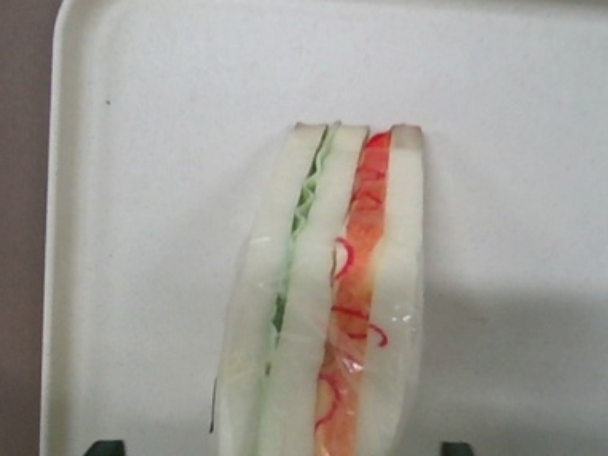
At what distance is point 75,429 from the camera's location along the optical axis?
0.247 m

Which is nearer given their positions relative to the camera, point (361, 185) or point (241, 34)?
point (361, 185)

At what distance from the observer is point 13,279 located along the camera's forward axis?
24.8 cm

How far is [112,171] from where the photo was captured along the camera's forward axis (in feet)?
0.780

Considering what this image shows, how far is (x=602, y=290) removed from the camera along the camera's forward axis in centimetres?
22.0

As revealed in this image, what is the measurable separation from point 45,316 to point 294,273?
122 mm

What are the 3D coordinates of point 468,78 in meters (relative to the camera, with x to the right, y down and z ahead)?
(0.059, -0.053, 0.220)

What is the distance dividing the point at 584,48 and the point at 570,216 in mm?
59

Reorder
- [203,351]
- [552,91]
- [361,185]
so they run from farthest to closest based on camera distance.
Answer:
[203,351], [552,91], [361,185]

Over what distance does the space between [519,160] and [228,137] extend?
0.347 ft

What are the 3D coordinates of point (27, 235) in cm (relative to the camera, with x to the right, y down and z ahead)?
(-10.8, 0.3, 24.6)

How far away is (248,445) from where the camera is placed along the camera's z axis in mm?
145

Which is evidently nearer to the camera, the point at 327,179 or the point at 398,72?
the point at 327,179

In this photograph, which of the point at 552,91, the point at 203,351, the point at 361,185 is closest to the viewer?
the point at 361,185

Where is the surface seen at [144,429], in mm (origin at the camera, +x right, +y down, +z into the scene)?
(-63, 80, 244)

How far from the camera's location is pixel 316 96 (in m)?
0.227

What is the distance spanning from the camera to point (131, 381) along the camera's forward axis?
0.243 meters

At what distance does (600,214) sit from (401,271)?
102mm

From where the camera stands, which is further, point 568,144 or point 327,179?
point 568,144

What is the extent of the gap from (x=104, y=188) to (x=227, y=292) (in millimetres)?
61

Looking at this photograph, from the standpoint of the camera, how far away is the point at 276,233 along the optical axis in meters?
0.170

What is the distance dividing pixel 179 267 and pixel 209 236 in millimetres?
17

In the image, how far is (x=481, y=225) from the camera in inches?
8.80
